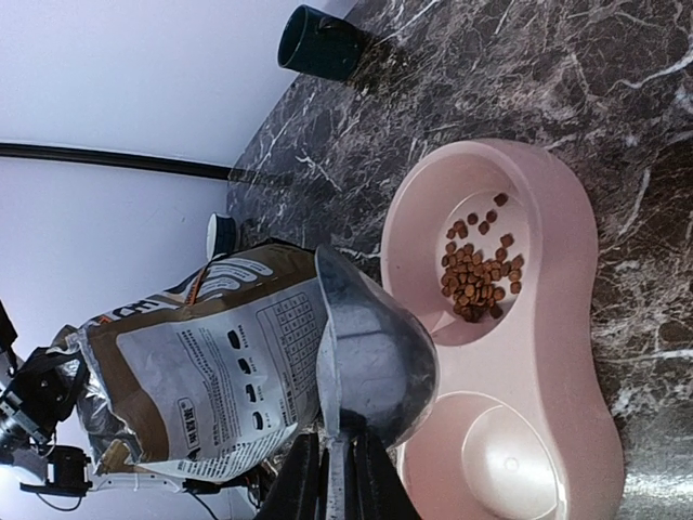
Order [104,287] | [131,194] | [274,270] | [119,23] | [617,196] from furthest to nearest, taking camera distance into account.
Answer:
[131,194]
[104,287]
[119,23]
[274,270]
[617,196]

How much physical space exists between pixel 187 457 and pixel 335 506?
246mm

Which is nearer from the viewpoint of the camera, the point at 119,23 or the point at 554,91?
the point at 554,91

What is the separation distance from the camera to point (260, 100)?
0.728 metres

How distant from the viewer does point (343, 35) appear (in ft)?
1.303

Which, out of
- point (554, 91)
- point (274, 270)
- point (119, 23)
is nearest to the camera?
point (554, 91)

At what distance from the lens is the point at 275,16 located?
1.655 feet

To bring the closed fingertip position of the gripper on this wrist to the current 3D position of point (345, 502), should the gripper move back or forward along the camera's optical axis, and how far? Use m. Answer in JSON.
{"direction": "back", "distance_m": 0.031}

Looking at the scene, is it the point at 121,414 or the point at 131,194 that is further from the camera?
the point at 131,194

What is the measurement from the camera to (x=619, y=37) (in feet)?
0.513

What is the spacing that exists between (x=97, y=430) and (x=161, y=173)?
819 millimetres

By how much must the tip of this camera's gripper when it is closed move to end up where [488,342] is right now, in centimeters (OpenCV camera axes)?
(8.4, -0.6, 9.7)

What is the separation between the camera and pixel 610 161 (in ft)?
0.569

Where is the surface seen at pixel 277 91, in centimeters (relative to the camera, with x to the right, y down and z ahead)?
(-12.1, -34.6, 70.3)

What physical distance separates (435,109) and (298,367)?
0.883 ft

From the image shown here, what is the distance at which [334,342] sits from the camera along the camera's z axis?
101 millimetres

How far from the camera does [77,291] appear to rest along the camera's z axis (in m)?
0.765

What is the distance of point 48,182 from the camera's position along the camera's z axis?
2.523 ft

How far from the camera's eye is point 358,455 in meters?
0.078

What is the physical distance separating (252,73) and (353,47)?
1.015 ft

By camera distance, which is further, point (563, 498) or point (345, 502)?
point (563, 498)

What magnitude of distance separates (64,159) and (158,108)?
0.354 meters

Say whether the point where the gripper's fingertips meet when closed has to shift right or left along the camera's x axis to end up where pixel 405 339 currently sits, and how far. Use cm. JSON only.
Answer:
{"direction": "right", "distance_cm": 2.0}

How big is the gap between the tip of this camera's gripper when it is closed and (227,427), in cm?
24.5

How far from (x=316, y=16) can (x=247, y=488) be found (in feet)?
2.857

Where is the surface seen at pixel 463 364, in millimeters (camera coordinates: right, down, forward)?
(75, 61, 204)

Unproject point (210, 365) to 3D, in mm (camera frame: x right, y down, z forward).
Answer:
(-108, 90, 298)
